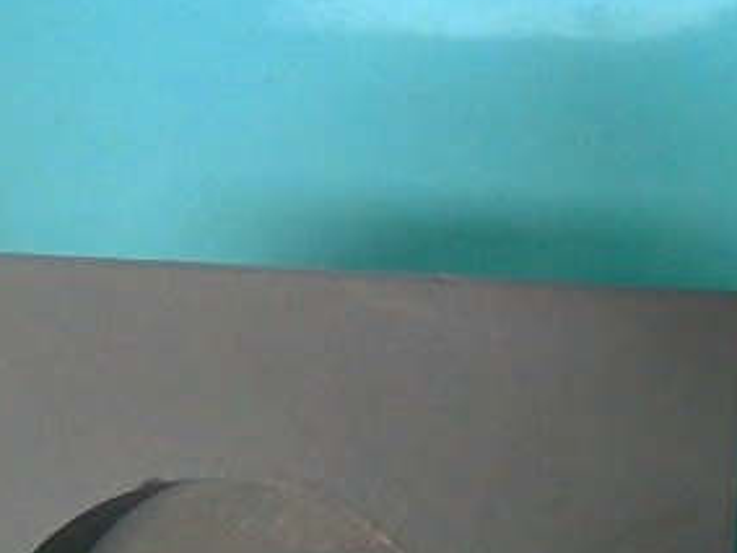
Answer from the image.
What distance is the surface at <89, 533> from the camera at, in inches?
approx. 3.9 in

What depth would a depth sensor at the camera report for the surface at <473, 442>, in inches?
approx. 3.4 in

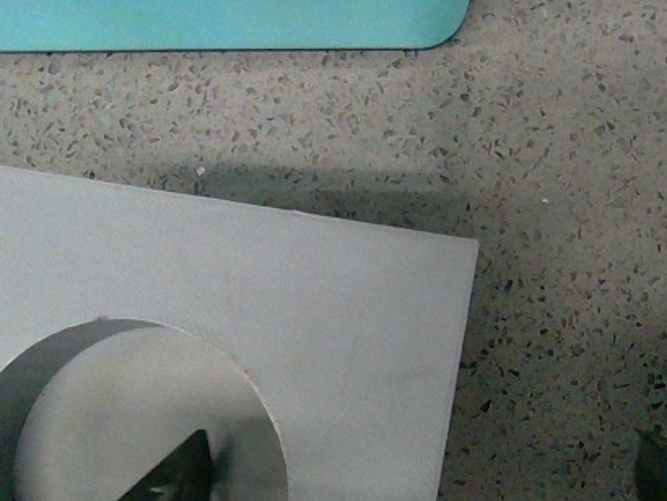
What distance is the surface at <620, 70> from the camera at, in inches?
approx. 6.8 in

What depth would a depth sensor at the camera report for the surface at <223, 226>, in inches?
approx. 3.9 in

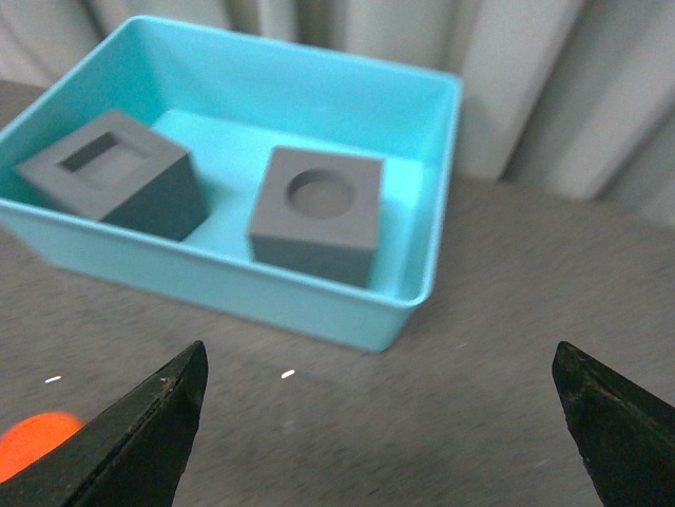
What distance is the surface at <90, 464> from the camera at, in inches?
approx. 2.5 in

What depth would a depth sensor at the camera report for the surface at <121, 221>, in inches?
approx. 12.0 in

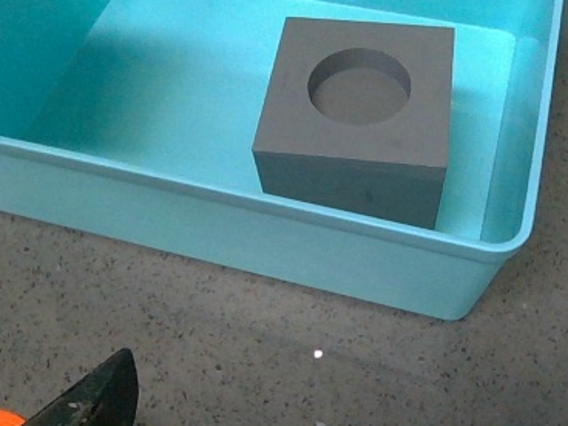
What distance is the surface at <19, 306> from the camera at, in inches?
approx. 13.8 in

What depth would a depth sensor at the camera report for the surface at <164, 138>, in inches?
approx. 15.8 in

